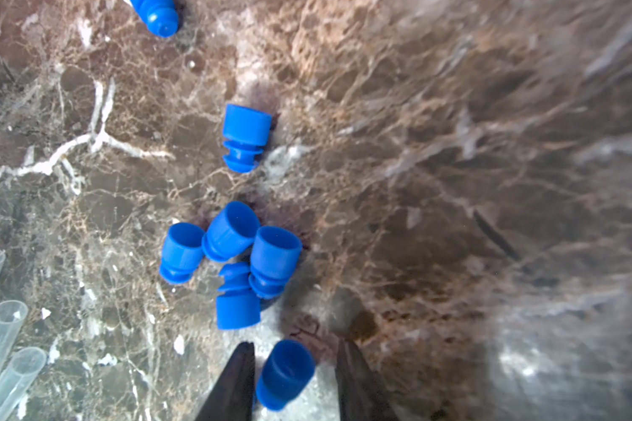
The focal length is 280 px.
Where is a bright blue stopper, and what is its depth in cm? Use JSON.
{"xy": [288, 370], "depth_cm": 9.1}
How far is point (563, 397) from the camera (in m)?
0.075
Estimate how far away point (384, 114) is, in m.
0.089
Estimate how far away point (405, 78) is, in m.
0.086
